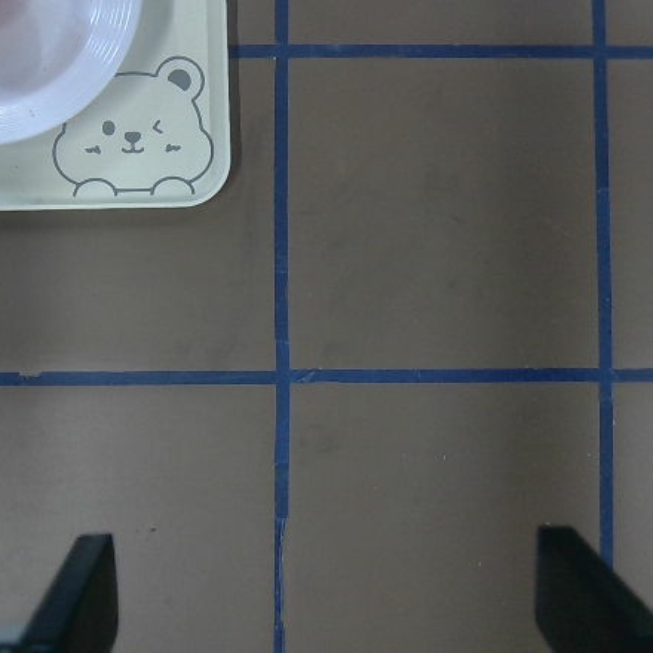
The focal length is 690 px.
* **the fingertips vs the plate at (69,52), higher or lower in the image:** lower
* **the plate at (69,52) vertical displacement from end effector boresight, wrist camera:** up by 19.6 centimetres
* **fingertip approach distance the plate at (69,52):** 36.5 centimetres
